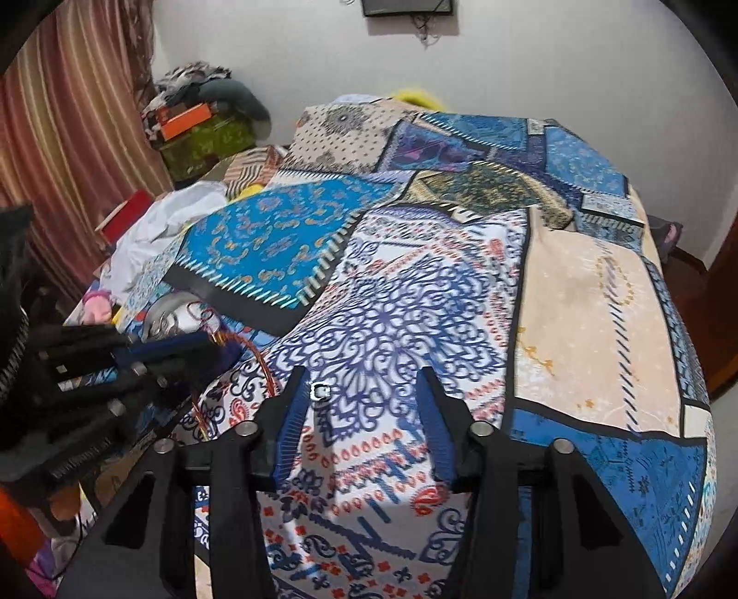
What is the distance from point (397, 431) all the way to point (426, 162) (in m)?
0.54

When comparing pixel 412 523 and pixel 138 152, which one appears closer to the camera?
pixel 412 523

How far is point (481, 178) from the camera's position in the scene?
0.34m

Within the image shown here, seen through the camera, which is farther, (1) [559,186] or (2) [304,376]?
(1) [559,186]

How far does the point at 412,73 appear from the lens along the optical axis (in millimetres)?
983

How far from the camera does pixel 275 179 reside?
0.55 meters

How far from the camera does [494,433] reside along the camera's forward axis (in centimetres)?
7.3

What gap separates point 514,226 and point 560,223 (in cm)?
14.9

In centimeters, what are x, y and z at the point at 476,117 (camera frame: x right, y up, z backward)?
(31.1, 49.7, -58.9)

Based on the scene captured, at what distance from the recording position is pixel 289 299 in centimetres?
24.3

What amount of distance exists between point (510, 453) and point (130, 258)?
888 mm

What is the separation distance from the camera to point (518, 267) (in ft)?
0.59

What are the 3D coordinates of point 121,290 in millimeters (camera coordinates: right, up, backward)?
(-640, 40, -566)

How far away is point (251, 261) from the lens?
0.28 meters

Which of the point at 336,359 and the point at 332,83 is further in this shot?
the point at 332,83

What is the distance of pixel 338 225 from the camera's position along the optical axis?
0.28m

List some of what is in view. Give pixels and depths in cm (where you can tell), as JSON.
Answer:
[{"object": "small silver ring", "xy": [319, 392]}, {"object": "patchwork bedspread", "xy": [415, 286], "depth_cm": 16.8}, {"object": "striped curtain", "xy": [69, 138]}, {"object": "bracelet", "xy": [258, 360]}, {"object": "dish", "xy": [162, 314], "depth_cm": 22.2}]

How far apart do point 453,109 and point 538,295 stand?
1322 millimetres
